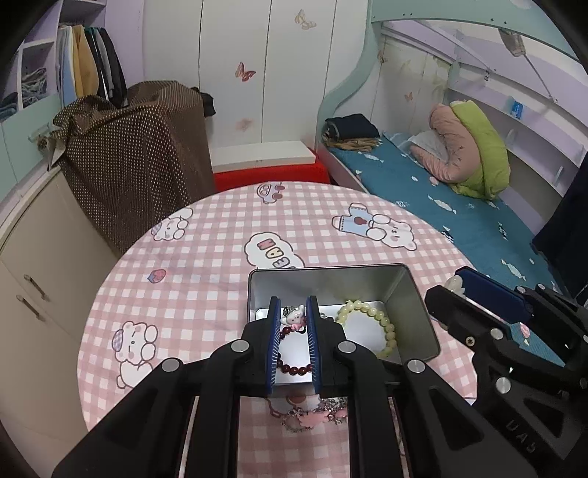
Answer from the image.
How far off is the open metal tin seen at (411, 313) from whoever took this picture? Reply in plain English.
The depth is 18.3 cm.
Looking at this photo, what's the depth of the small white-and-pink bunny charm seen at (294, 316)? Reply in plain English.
Somewhere near 22.4 cm.
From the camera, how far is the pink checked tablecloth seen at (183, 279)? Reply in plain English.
The depth is 25.1 cm.
